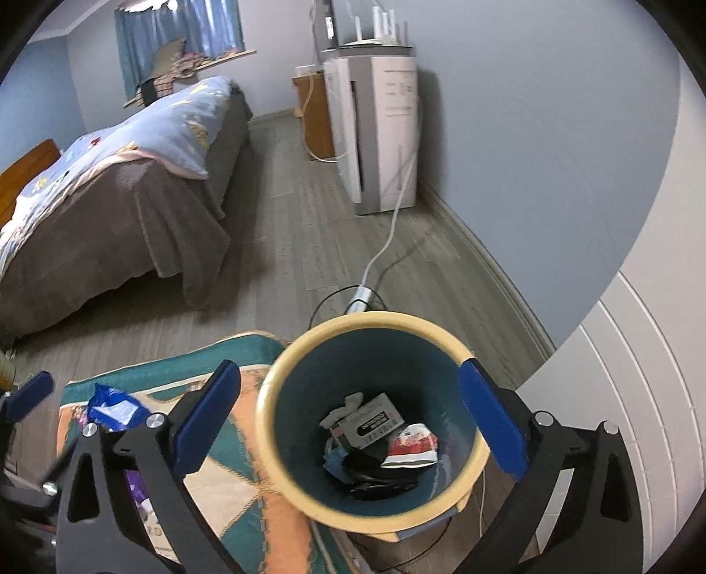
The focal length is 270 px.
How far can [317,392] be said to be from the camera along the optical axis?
387 millimetres

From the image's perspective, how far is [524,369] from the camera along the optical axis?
52.0 cm

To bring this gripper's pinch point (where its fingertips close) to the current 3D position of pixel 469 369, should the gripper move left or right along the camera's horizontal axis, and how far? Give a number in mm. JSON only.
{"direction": "right", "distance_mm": 47}

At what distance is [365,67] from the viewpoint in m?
0.588

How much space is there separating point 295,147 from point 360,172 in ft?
3.404

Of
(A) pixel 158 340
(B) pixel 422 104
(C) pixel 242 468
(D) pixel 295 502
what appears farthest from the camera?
(B) pixel 422 104

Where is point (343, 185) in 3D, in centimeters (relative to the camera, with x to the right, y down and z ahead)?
(-2.7, -46.5, 115.6)

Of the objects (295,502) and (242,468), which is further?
(242,468)

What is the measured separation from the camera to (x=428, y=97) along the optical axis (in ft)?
2.319

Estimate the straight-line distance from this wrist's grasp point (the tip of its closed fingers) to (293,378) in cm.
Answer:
21.2

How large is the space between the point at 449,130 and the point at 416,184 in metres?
0.325

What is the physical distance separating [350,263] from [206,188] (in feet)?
1.800

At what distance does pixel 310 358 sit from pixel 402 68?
32.20 inches

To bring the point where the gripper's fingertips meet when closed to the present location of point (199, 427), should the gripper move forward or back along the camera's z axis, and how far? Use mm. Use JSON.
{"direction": "back", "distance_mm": 59}

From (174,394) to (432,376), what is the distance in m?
0.377

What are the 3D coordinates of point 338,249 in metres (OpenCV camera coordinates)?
(-0.034, -0.127, 0.857)

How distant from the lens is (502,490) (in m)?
0.355

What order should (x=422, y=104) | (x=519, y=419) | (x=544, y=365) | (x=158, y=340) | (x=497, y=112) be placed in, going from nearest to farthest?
(x=519, y=419) → (x=544, y=365) → (x=497, y=112) → (x=158, y=340) → (x=422, y=104)

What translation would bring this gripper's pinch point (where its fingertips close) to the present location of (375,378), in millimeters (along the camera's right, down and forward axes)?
(43, 111, 305)

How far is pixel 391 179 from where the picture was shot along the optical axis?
88.5 cm

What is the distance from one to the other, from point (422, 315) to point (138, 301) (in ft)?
3.202

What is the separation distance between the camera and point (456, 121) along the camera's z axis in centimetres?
62.4

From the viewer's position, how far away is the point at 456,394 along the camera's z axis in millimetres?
311

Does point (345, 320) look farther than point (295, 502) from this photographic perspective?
Yes

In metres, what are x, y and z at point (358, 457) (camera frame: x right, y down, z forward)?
(0.016, 0.288, 0.402)

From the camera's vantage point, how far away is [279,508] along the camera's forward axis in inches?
8.42
